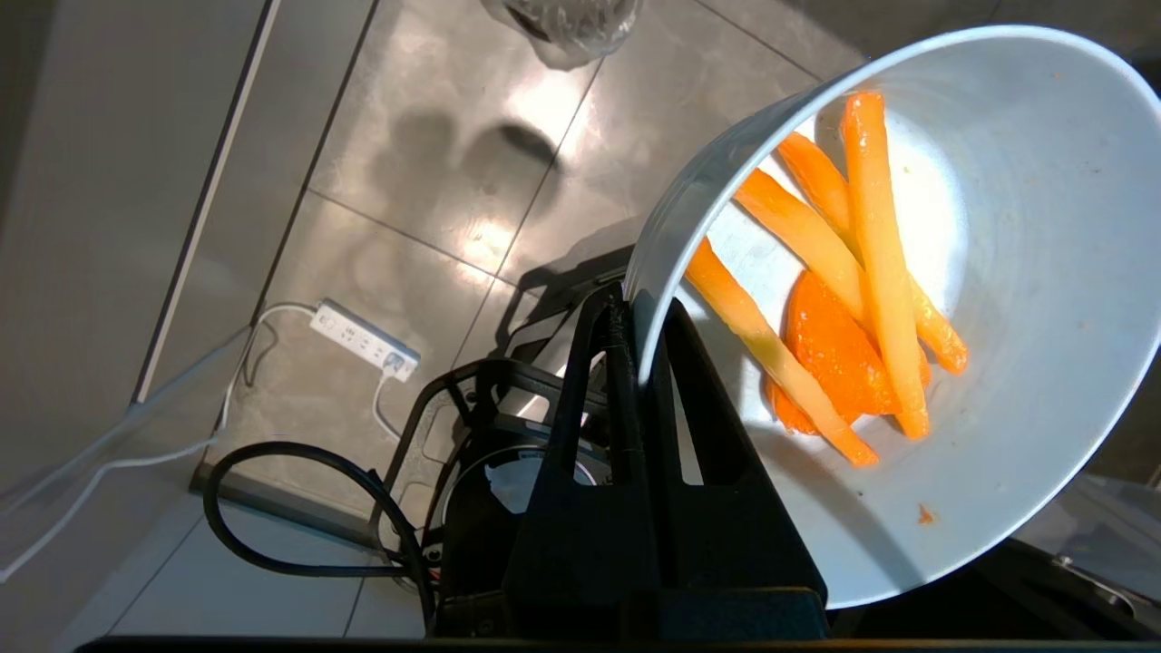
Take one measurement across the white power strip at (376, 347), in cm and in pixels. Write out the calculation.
Real size ≈ 20.8 cm
Edges: (316, 310), (412, 370)
Apparent size = sqrt((412 - 316)^2 + (370 - 310)^2) = 113 px
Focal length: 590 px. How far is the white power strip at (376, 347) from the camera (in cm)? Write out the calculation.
Depth = focal length * real size / apparent size = 590 * 20.8 / 113 = 108.6 cm
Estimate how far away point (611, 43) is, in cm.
81.9
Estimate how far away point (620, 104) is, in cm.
106.0
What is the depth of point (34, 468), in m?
0.539
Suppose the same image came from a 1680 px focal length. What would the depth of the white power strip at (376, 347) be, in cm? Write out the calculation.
Depth = focal length * real size / apparent size = 1680 * 20.8 / 113 = 309.2 cm
